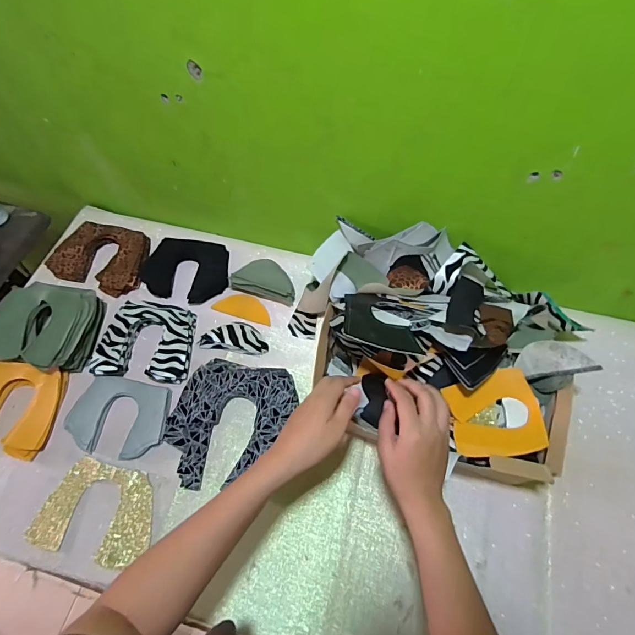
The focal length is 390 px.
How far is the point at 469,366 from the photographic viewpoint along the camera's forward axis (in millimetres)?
532

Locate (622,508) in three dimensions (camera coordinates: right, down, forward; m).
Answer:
(0.427, 0.266, 0.549)

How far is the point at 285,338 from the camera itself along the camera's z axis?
688 mm

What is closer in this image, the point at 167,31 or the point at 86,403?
the point at 167,31

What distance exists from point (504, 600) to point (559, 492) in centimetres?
16.5

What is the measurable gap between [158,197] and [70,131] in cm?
17.1

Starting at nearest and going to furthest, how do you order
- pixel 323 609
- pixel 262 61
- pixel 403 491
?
pixel 403 491 < pixel 262 61 < pixel 323 609

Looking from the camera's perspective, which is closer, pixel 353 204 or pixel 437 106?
pixel 437 106

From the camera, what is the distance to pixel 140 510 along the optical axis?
0.566 meters

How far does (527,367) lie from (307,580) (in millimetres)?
422

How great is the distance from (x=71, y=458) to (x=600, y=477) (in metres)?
0.785

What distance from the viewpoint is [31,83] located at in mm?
606

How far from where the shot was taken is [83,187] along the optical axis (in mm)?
813

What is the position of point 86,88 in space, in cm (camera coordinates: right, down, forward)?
(-34.6, -34.4, 57.8)

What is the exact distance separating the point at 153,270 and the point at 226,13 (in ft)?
1.487

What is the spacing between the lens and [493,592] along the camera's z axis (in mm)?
512

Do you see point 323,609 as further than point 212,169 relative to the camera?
No

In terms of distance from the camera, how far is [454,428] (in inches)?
21.15

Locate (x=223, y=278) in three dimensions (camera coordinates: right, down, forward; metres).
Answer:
(-0.178, -0.074, 0.733)

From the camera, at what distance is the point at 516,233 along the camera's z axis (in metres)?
0.597

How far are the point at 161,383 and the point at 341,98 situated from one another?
504mm

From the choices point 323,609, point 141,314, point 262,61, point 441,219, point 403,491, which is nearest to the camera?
point 403,491

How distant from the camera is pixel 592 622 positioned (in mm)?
494
